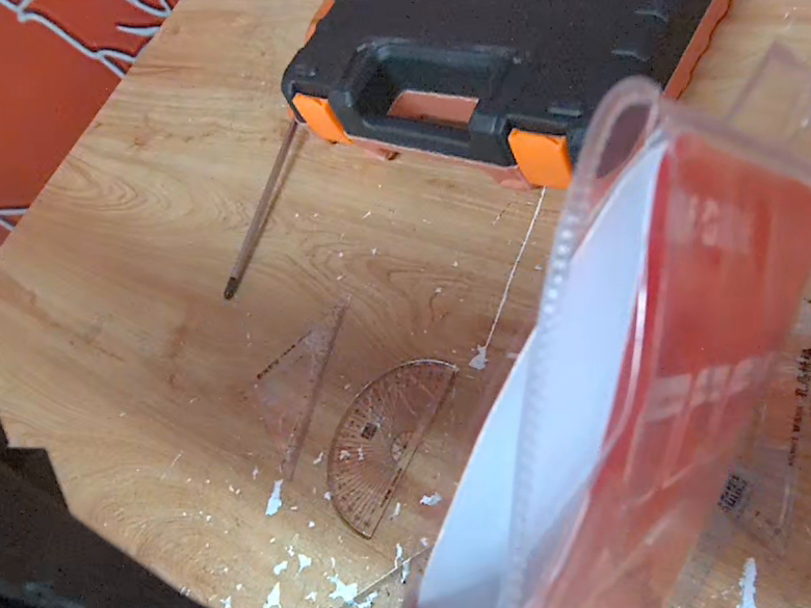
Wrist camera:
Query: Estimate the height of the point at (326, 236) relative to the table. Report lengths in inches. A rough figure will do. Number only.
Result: 0
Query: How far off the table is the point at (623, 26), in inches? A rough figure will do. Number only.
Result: 2
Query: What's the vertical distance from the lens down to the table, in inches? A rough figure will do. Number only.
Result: 12
